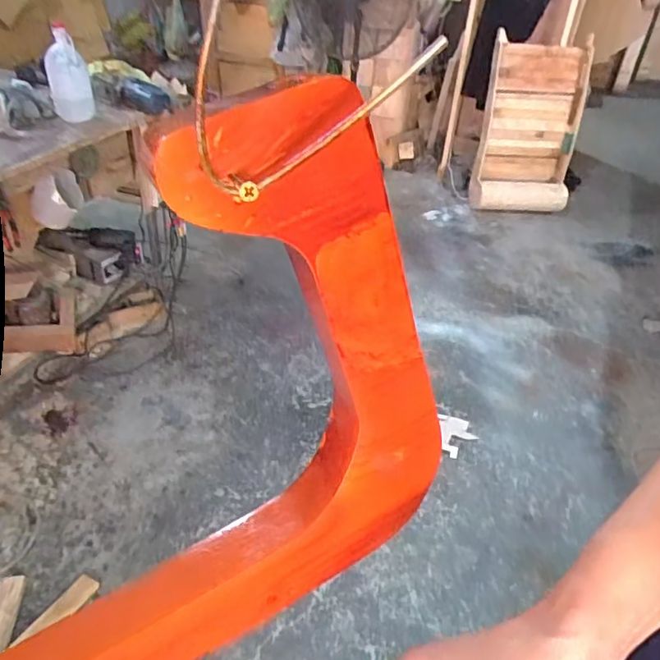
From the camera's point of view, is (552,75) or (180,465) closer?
(180,465)

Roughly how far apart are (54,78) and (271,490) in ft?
4.335

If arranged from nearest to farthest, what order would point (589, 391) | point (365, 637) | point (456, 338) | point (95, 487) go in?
point (365, 637) < point (95, 487) < point (589, 391) < point (456, 338)

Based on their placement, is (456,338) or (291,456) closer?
(291,456)

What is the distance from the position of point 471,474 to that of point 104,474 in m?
1.014

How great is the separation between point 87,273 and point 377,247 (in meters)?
1.798

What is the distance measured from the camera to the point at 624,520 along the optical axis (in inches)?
11.99

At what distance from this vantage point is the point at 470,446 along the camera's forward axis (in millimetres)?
1652

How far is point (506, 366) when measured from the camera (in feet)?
6.241

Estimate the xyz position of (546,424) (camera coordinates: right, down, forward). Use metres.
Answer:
(0.665, 0.292, 1.702)

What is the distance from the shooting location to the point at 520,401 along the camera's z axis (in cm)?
177.5

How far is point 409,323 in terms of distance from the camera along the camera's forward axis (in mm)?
343

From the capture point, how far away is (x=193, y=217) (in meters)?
0.263

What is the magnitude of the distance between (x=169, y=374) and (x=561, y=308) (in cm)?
150.2

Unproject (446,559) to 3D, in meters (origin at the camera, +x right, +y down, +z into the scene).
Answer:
(0.294, 0.576, 1.390)

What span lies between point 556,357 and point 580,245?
79.4 cm

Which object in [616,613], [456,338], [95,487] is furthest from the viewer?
[456,338]

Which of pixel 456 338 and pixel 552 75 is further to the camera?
pixel 552 75

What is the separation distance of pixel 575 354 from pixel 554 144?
1.216m

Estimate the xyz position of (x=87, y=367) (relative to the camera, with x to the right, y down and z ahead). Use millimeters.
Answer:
(-786, 121, 1794)

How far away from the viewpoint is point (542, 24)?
2436mm

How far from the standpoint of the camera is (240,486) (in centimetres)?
147.1

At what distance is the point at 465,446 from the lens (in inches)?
64.92
